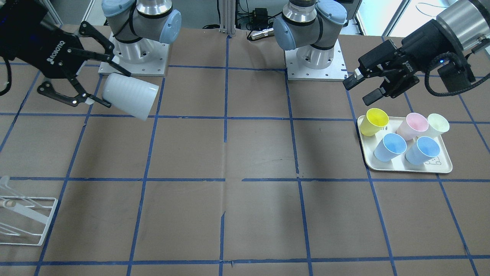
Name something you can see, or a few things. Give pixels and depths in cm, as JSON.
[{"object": "pink plastic cup", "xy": [415, 124], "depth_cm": 93.7}, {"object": "silver flashlight", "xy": [265, 32], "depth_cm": 118.0}, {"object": "blue cup near yellow", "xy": [392, 144], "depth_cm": 89.8}, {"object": "wooden rack dowel", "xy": [7, 203], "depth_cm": 61.2}, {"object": "white wire cup rack", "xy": [44, 211], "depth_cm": 77.4}, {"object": "cream plastic tray", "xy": [440, 161], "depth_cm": 91.2}]
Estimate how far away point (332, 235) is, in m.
0.781
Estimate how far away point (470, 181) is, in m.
0.888
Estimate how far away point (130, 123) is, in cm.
94.0
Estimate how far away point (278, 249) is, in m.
0.755
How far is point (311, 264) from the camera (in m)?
0.741
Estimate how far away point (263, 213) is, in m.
0.805
